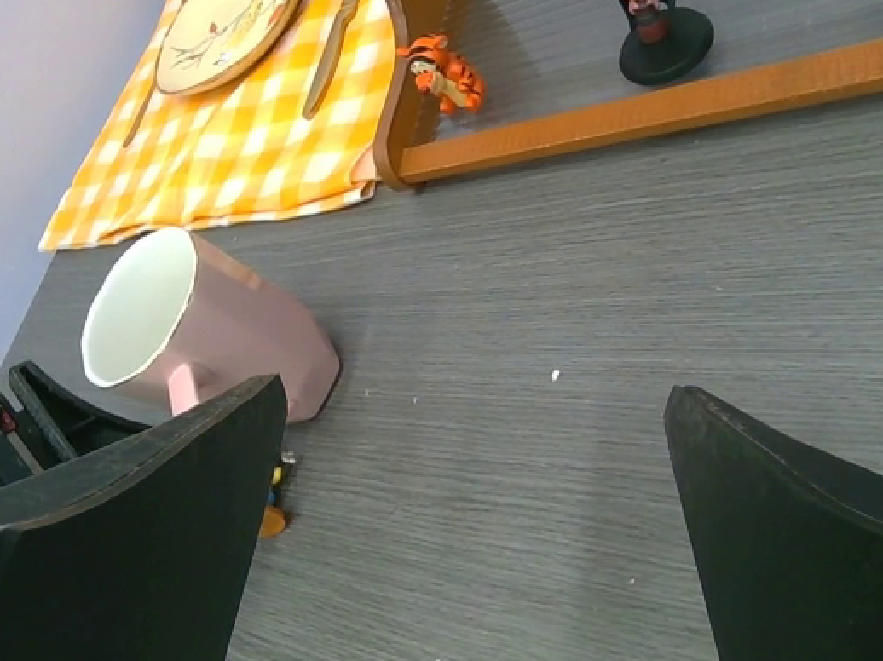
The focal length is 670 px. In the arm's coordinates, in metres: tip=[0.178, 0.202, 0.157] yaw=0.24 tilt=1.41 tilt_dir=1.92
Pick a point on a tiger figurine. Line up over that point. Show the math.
Tiger figurine: pixel (444, 74)
Where the gripper would land: (677, 525)
Offset right in the picture ≈ -0.078 m
Offset up in the picture ≈ 0.239 m
Picture right, in the arm's axes = (cos(yaw), sin(yaw)) = (cos(0.24), sin(0.24)) = (0.971, 0.238)
Picture up, in the arm's axes = (-sin(yaw), cos(yaw)) = (-0.238, 0.971)
Move = offset right · picture right + offset up · picture up = -0.078 · (0.971, 0.238) + 0.239 · (-0.238, 0.971) = (-0.133, 0.214) m
New position = tip + move = (0.178, 0.202) + (-0.133, 0.214) = (0.045, 0.416) m
Distance to move = √((-0.133)² + 0.214²) = 0.252 m
Already lined up (within 0.02 m)? 0.252 ≥ 0.02, so no
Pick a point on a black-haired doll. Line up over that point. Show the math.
Black-haired doll: pixel (669, 43)
Where the gripper would land: (677, 525)
Offset right in the picture ≈ 0.035 m
Offset up in the picture ≈ 0.220 m
Picture right, in the arm's axes = (cos(yaw), sin(yaw)) = (cos(0.24), sin(0.24)) = (0.971, 0.238)
Picture up, in the arm's axes = (-sin(yaw), cos(yaw)) = (-0.238, 0.971)
Move = offset right · picture right + offset up · picture up = 0.035 · (0.971, 0.238) + 0.220 · (-0.238, 0.971) = (-0.018, 0.222) m
New position = tip + move = (0.178, 0.202) + (-0.018, 0.222) = (0.160, 0.424) m
Distance to move = √((-0.018)² + 0.222²) = 0.223 m
Already lined up (within 0.02 m)? 0.223 ≥ 0.02, so no
